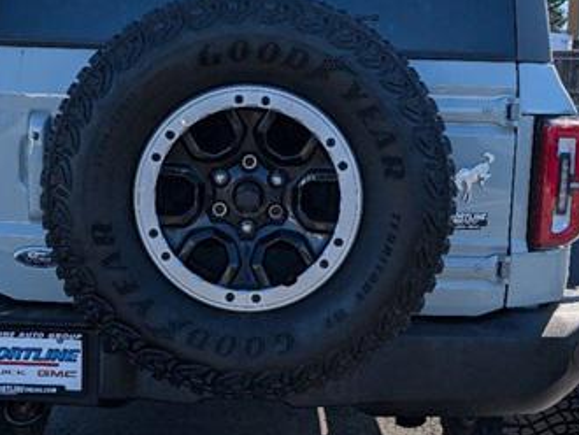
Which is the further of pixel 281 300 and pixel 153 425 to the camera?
pixel 153 425

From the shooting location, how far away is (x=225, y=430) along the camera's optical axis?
3430 mm

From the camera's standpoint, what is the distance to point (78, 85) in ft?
6.53

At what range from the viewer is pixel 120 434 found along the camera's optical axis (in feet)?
11.0

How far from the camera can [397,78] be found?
2.01 m

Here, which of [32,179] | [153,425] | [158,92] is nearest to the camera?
[158,92]

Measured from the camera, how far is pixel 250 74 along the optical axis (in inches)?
77.7

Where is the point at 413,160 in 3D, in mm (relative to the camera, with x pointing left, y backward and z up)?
(-302, -1993, 141)

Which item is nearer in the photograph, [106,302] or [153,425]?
[106,302]

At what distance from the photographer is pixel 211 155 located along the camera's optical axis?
2047mm

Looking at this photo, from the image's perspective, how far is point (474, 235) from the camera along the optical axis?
2405 millimetres

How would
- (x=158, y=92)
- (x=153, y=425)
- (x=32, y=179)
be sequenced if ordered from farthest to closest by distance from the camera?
(x=153, y=425) → (x=32, y=179) → (x=158, y=92)

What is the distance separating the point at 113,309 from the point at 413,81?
3.11 ft

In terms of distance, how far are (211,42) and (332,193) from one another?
493 mm

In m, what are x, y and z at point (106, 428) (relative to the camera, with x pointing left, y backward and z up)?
(0.78, -3.40, -0.89)

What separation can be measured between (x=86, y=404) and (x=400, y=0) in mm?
1519

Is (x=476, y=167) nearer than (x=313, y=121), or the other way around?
(x=313, y=121)

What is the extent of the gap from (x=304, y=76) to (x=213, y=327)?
66 centimetres

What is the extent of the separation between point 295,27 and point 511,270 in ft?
3.29

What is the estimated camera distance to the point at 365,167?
6.57 feet

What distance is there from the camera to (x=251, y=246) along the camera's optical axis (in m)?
2.07

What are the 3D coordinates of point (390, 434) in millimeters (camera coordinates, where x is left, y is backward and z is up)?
(-426, -3505, -921)

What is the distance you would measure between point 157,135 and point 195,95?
14 centimetres
